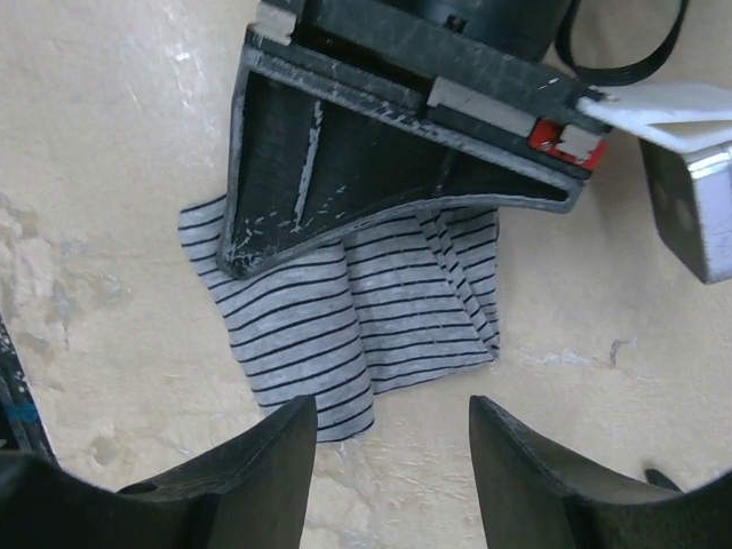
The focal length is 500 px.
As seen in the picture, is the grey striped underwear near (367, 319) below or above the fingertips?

In the picture, the grey striped underwear near (367, 319) is above the fingertips.

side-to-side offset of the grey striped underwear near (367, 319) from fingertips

To line the gripper up with the grey striped underwear near (367, 319), it needs to move 0.4 inches left.

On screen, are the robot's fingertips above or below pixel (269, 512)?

The robot's fingertips appear above pixel (269, 512) in the image.

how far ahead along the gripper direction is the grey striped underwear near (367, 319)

Along the gripper's pointing direction, the grey striped underwear near (367, 319) lies ahead of the fingertips by 2.1 inches.

